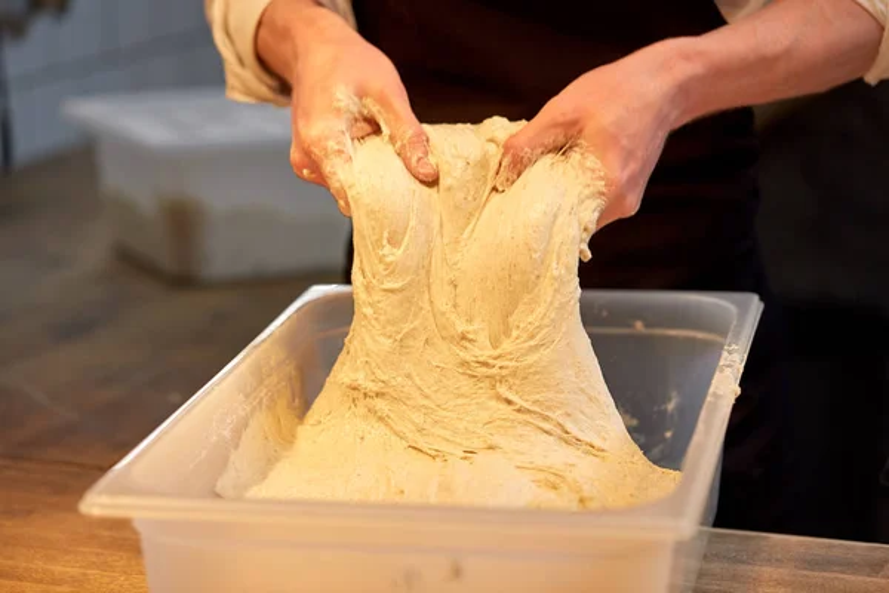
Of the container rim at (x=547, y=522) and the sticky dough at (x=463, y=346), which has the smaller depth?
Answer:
the container rim
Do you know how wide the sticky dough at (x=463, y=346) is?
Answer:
23.3 centimetres
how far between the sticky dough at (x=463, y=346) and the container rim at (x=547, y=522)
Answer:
22.9 centimetres
